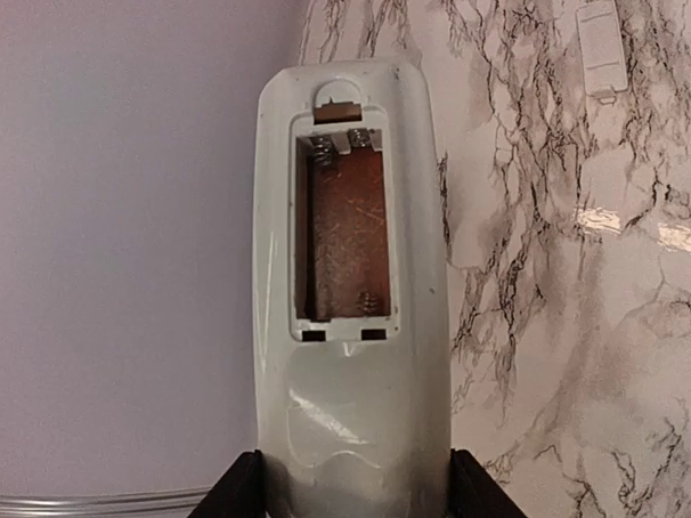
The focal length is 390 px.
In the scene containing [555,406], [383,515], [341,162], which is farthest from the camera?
[555,406]

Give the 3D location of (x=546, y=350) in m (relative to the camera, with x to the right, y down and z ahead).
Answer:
(0.104, 0.047, 0.177)

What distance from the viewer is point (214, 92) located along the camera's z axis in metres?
0.49

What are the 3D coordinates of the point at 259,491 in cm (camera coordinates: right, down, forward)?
(-2.2, 5.9, 8.4)

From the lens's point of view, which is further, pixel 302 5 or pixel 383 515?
pixel 302 5

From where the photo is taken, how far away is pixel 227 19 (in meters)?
0.47

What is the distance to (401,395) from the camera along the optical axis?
81 millimetres

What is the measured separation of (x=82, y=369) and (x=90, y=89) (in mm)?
403

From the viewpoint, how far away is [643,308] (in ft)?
0.44

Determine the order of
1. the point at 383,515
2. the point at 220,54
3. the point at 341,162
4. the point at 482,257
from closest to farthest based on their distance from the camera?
the point at 383,515 → the point at 341,162 → the point at 482,257 → the point at 220,54

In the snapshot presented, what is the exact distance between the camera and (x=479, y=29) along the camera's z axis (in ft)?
0.71

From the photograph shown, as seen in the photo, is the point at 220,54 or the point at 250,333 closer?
the point at 220,54

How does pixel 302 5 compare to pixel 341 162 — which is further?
pixel 302 5

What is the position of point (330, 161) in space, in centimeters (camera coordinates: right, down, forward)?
(-0.4, -2.5, 9.8)

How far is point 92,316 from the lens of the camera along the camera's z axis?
1.549 ft

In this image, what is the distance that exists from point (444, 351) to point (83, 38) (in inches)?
22.81

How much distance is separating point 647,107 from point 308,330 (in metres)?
0.17

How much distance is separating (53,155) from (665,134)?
1.994 feet

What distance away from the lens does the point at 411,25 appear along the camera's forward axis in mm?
281

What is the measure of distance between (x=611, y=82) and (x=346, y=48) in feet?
0.99

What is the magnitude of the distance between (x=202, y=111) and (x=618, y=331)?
532mm

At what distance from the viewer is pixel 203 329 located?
559mm

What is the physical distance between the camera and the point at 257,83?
1.692ft
